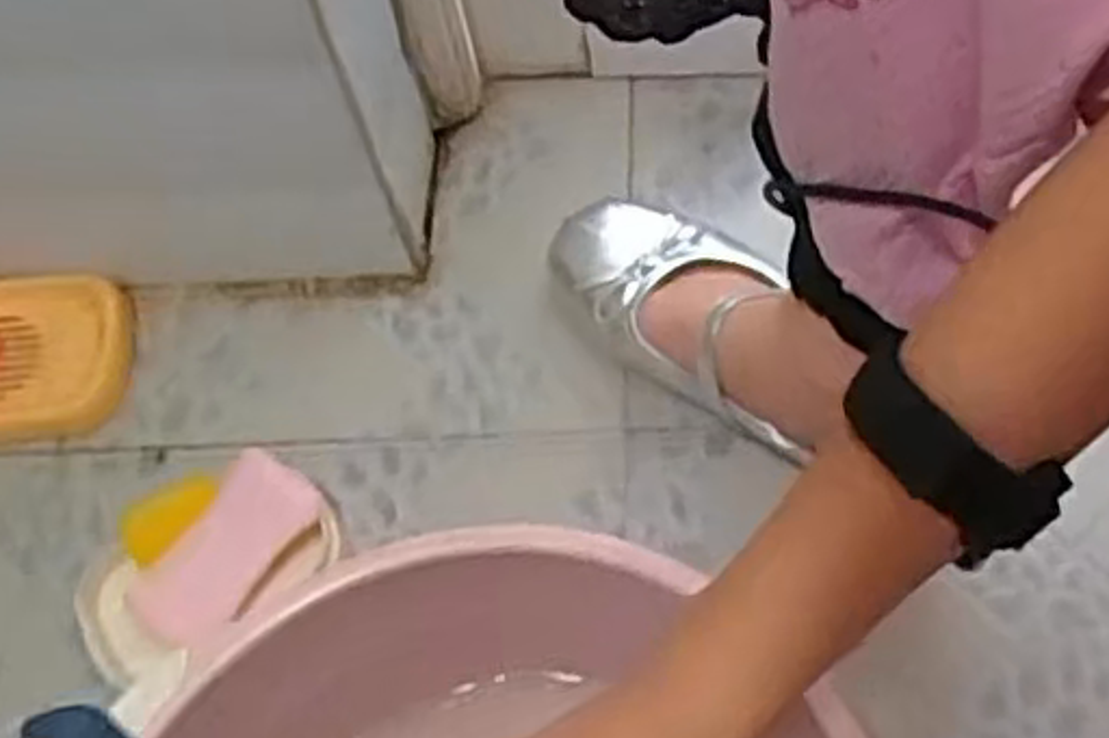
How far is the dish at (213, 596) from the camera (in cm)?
63.4
